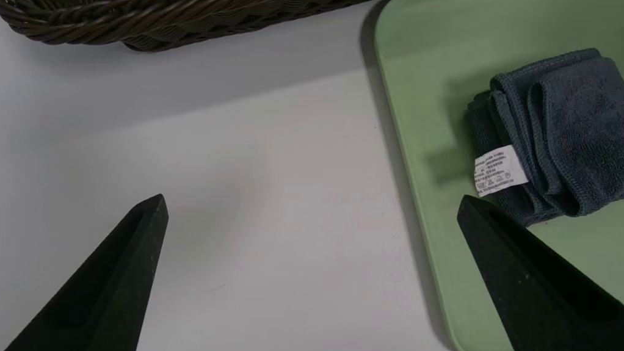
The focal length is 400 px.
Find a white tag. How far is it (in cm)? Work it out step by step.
Location: (499, 173)
Edge pixels: (474, 177), (519, 163)
Size in the image = sqrt((519 - 474)**2 + (177 - 163)**2) = 47 px
Physical size ~ 2.9 cm
Distance from the camera = focal length * physical size / size in the image = 400 * 2.9 / 47 = 24.7 cm
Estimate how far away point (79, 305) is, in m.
0.08
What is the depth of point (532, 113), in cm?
23.5
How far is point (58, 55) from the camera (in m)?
0.29
